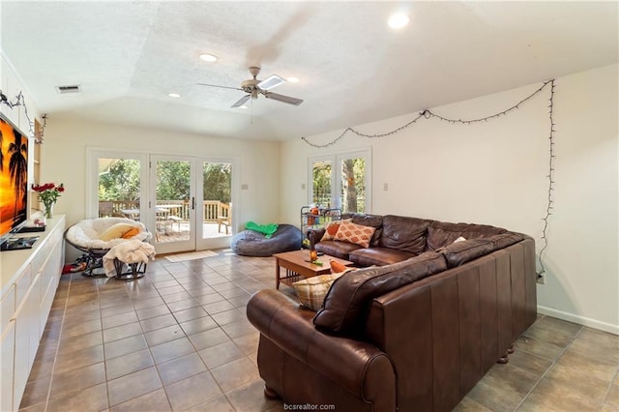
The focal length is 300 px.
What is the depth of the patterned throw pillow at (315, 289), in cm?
172.2
